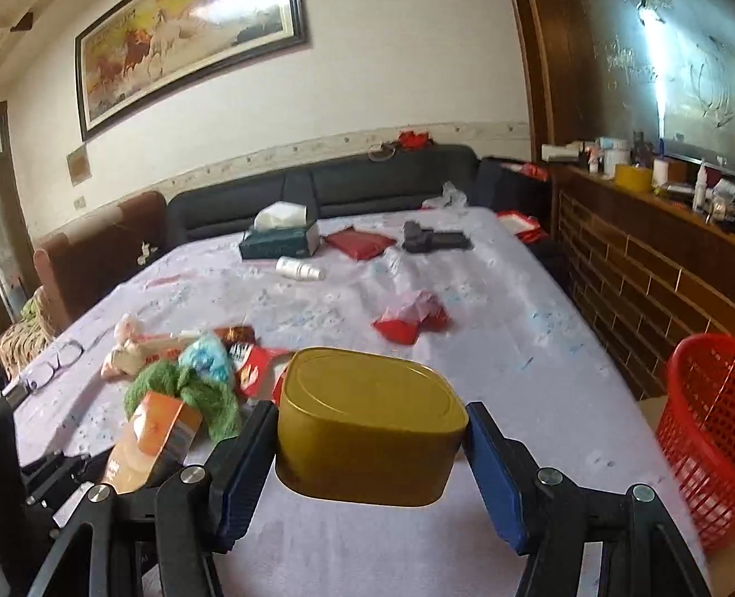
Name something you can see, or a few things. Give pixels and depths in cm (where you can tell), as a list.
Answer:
- gold tin (369, 434): 9.5 cm
- wooden counter (683, 266)

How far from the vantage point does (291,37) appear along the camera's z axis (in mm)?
1472

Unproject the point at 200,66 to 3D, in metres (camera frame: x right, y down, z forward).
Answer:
(-1.010, -1.431, 1.565)

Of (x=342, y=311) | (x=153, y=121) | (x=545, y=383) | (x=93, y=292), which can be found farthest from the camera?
(x=153, y=121)

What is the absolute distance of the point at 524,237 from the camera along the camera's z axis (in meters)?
1.13

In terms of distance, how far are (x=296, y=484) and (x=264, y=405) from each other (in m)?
0.03

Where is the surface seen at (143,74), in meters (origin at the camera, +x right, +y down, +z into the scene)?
(-1.491, -1.529, 1.578)

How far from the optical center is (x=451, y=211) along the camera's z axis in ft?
2.60

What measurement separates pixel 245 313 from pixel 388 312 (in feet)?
0.73

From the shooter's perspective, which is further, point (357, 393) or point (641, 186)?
point (641, 186)

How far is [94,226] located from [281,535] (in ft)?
6.37

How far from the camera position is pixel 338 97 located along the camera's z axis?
1.64 meters

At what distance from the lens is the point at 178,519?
54 millimetres

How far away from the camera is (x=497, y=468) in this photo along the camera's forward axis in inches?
3.08

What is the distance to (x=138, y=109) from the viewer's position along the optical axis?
5.600 ft

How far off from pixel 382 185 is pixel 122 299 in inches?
49.97

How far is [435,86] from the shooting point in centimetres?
155.4

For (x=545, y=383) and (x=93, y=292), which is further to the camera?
(x=93, y=292)
